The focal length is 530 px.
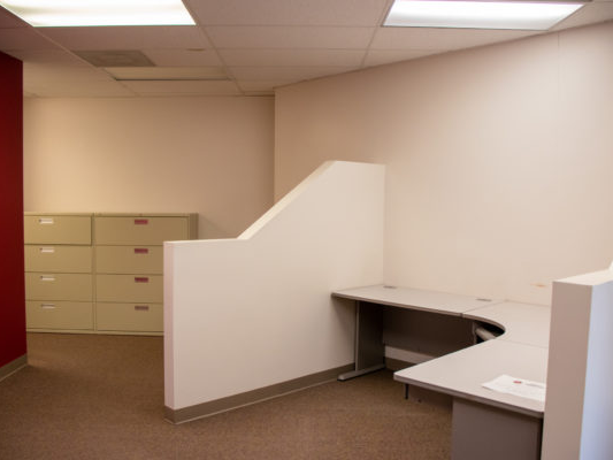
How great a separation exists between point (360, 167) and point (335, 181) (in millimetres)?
297

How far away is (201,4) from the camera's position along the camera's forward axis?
112 inches

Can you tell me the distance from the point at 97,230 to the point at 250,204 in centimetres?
151

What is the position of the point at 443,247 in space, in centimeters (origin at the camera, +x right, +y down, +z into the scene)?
(99, 13, 380)

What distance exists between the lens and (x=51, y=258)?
5.13m

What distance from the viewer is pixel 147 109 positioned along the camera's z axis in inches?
217

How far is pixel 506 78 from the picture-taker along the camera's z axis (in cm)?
343

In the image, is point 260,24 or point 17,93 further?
point 17,93

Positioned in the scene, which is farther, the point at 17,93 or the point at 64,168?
the point at 64,168

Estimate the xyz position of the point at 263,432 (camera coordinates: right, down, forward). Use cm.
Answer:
(-24, 114, 294)

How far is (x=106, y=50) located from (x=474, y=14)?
252 cm

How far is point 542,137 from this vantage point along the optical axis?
10.8ft

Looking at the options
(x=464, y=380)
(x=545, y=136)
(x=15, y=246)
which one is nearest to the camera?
(x=464, y=380)

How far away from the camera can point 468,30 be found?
10.6 feet

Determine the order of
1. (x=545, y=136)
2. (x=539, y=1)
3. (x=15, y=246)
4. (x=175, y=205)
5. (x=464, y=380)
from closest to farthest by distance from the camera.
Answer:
(x=464, y=380), (x=539, y=1), (x=545, y=136), (x=15, y=246), (x=175, y=205)

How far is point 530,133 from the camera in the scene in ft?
10.9

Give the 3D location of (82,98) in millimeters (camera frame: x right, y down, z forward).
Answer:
(-2348, -1379, 5534)

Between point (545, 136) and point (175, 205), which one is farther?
point (175, 205)

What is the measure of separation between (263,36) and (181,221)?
7.44 ft

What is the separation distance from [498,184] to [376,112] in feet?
3.86

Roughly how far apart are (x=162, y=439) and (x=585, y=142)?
2.96 meters

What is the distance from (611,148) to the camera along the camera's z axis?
301cm

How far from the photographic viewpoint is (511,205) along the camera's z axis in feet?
11.3
